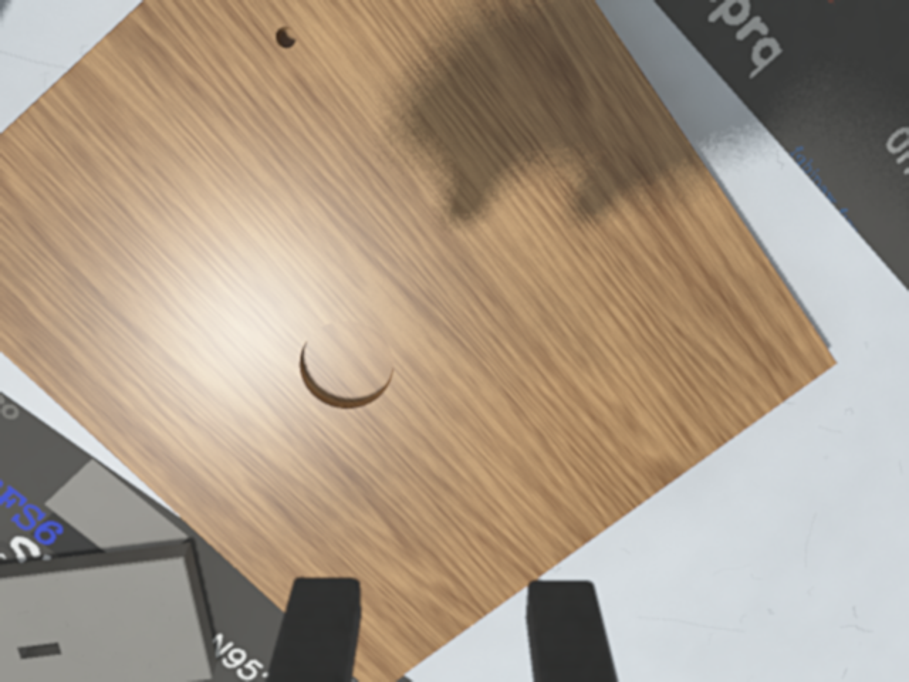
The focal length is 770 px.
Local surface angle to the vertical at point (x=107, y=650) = 90 degrees
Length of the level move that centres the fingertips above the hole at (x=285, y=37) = 9.4 cm
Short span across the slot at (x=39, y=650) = 0.5 cm
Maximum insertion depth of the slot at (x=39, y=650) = 0.6 cm
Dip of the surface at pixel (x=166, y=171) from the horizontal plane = 0 degrees
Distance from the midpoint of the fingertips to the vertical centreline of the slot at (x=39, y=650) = 17.3 cm
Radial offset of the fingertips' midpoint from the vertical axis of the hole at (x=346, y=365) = 2.4 cm
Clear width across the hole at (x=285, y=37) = 0.6 cm
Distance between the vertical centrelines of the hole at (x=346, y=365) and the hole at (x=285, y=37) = 9.6 cm
